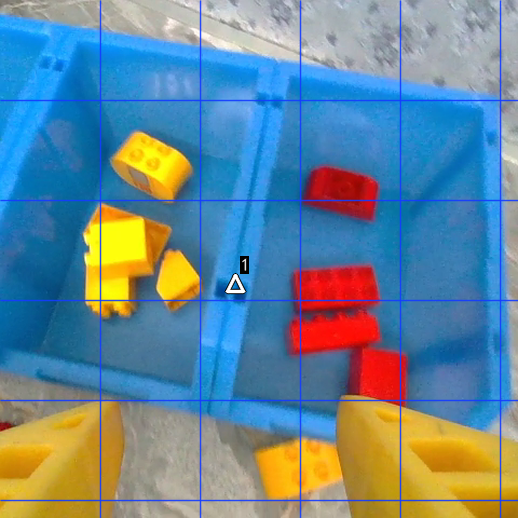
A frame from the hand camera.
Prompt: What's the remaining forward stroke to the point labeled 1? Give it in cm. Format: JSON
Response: {"estimate_cm": 13.7}

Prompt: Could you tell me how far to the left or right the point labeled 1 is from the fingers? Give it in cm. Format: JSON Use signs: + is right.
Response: {"right_cm": 0.5}

